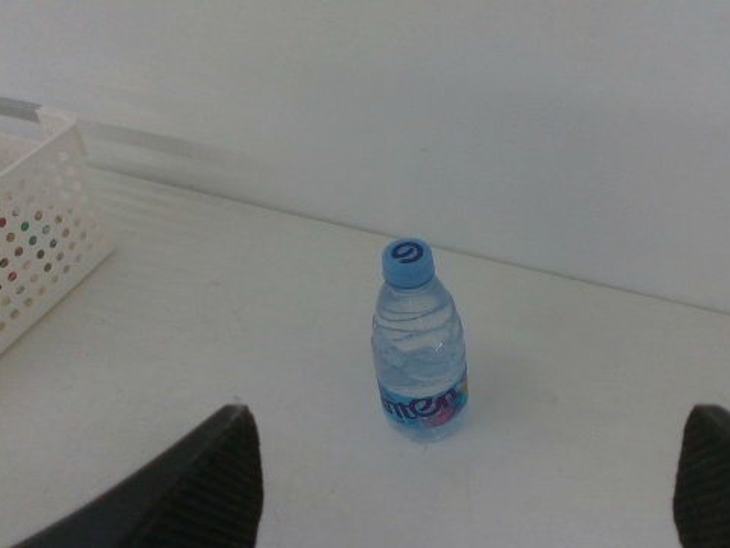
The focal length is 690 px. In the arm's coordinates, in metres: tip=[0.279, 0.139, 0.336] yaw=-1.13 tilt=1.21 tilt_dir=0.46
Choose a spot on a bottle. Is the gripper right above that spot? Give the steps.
Bottle: pixel (417, 326)
Spot straight below the gripper: below the image
Offset right in the image ≈ -0.028 m
Offset up in the image ≈ 0.236 m
Image right, in the arm's axes = (cos(yaw), sin(yaw)) = (cos(-1.13), sin(-1.13)) = (0.427, -0.904)
Image up, in the arm's axes = (-sin(yaw), cos(yaw)) = (0.904, 0.427)
Move = offset right × image right + offset up × image up = -0.028 × (0.427, -0.904) + 0.236 × (0.904, 0.427) = (0.201, 0.126) m
Target = tip + move = (0.279, 0.139) + (0.201, 0.126) = (0.480, 0.265) m
Length of the move = √(0.201² + 0.126²) = 0.237 m
Lined up (within 0.02 m)? 0.237 ≥ 0.02, so no
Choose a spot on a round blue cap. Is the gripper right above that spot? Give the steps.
Round blue cap: pixel (406, 258)
Spot straight below the gripper: below the image
Offset right in the image ≈ -0.031 m
Offset up in the image ≈ 0.248 m
Image right, in the arm's axes = (cos(yaw), sin(yaw)) = (cos(-1.13), sin(-1.13)) = (0.427, -0.904)
Image up, in the arm's axes = (-sin(yaw), cos(yaw)) = (0.904, 0.427)
Move = offset right × image right + offset up × image up = -0.031 × (0.427, -0.904) + 0.248 × (0.904, 0.427) = (0.211, 0.134) m
Target = tip + move = (0.279, 0.139) + (0.211, 0.134) = (0.490, 0.273) m
Length of the move = √(0.211² + 0.134²) = 0.250 m
Lined up (within 0.02 m)? 0.250 ≥ 0.02, so no
